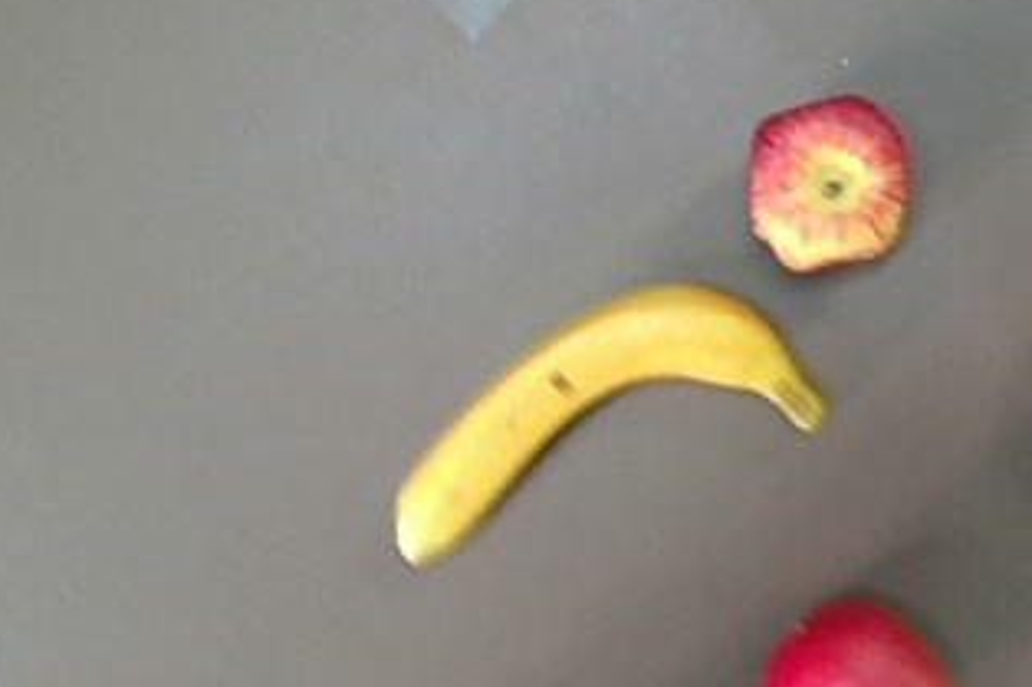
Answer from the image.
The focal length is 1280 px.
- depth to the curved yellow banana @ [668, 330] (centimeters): 52.5
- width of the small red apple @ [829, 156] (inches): 2.4
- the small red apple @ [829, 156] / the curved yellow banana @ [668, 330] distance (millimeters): 98
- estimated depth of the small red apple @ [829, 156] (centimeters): 48.4
